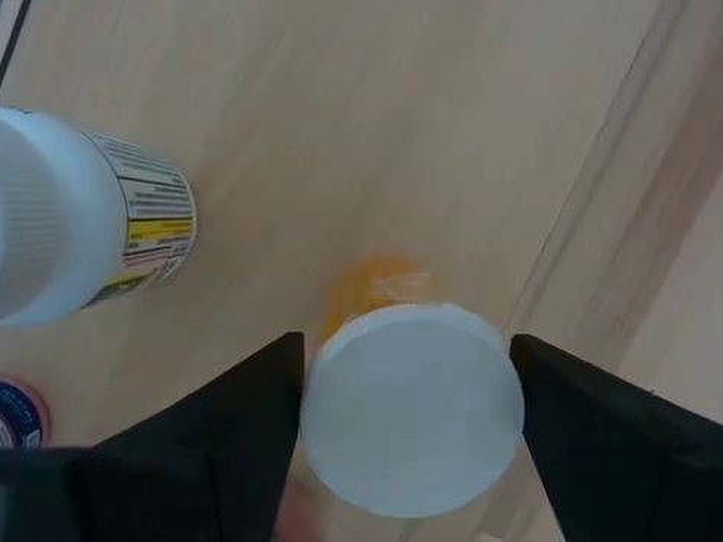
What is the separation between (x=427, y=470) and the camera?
0.095 meters

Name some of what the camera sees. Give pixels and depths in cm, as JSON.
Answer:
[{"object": "yellow label", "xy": [160, 231], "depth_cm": 13.7}]

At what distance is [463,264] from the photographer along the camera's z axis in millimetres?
176

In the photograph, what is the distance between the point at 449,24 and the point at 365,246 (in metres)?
0.081

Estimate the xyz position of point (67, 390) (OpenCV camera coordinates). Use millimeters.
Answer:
(-107, 43, 177)

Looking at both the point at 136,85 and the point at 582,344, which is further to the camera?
the point at 582,344

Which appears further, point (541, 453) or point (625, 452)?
point (541, 453)

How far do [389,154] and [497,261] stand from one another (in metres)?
0.055

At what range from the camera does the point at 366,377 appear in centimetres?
9.1

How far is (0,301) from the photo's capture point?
0.087 meters

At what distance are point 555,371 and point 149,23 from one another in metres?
0.165

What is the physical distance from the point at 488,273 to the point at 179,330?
4.45 inches

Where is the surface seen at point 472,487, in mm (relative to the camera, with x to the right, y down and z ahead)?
(22, 43, 96)

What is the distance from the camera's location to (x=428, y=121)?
0.170m

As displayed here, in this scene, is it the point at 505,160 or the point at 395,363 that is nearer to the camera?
the point at 395,363

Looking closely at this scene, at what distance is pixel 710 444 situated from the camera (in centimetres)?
5.9

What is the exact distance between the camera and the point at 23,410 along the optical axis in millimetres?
168

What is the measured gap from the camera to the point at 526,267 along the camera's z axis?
177 millimetres
